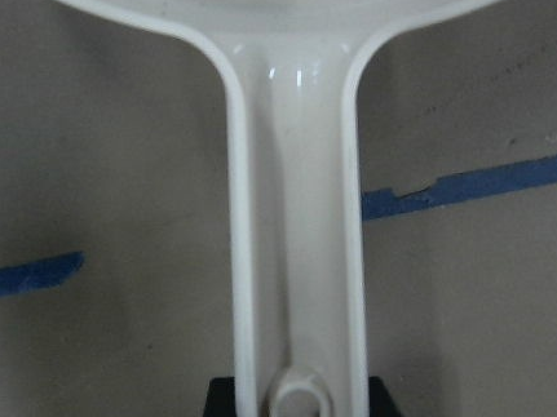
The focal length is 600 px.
For this image, determine the depth of the point at (189, 182). Roughly is fine.
=> 20 centimetres
In this image, is the point at (358, 271) over 30 centimetres away from the camera?
=> no
How far into the scene is the point at (449, 116), counting from the camera? Roughly is fine.
=> 21 centimetres
